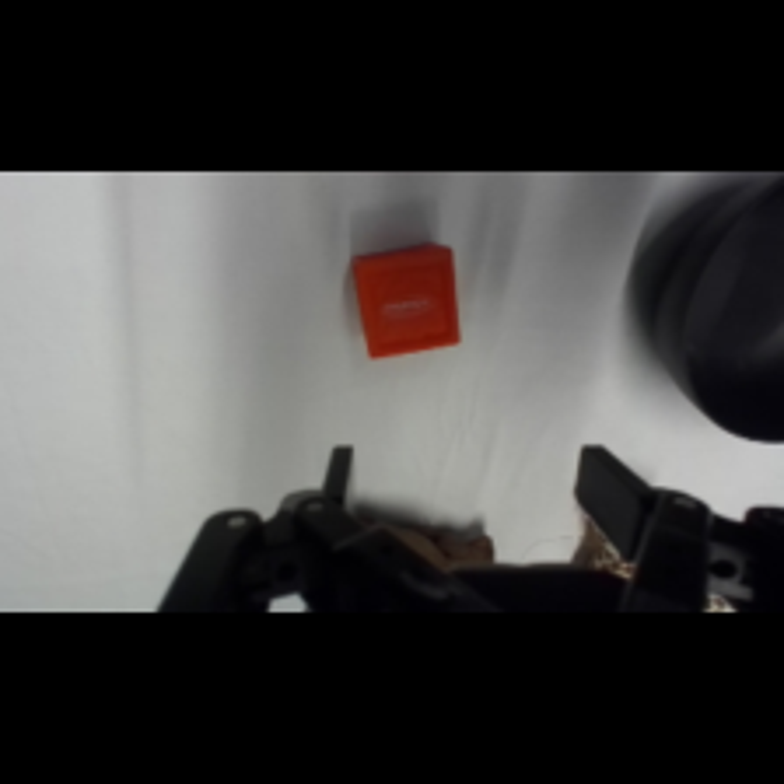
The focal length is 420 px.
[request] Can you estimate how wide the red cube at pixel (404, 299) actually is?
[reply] approx. 0.05 metres
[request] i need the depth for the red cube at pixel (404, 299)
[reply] approx. 0.24 metres
